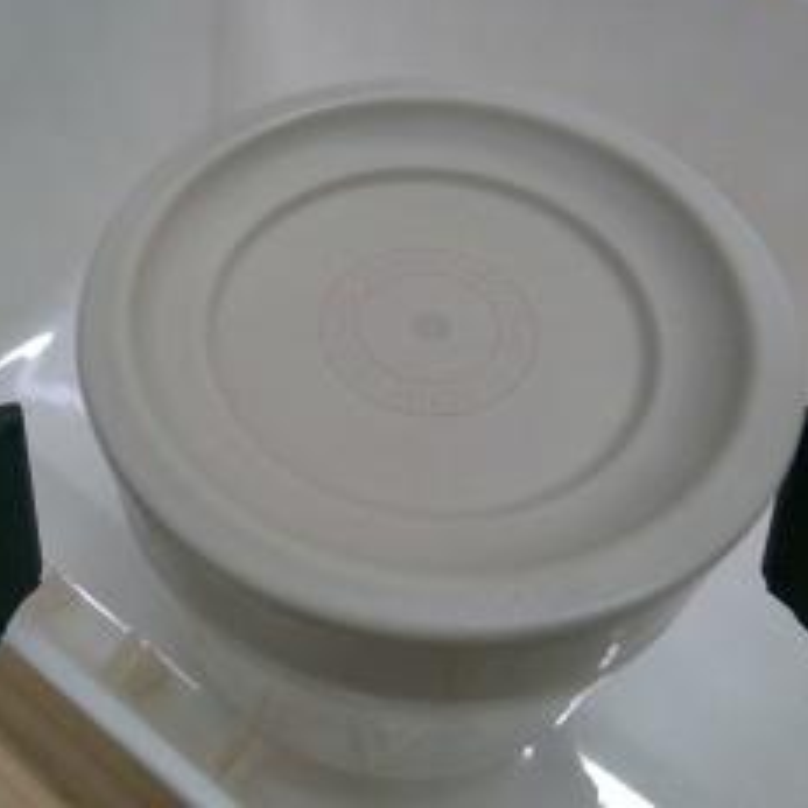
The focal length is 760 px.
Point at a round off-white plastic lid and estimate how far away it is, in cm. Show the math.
Location: (442, 348)
Opposite edges: (82, 362), (799, 362)
Apparent span = 799 − 82 = 717 px
True span ≈ 7.5 cm
Depth = focal length × true span / apparent span = 760 × 7.5 / 717 = 7.9 cm
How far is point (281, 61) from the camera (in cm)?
19.4
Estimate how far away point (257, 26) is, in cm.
19.0
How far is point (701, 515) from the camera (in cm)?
6.9
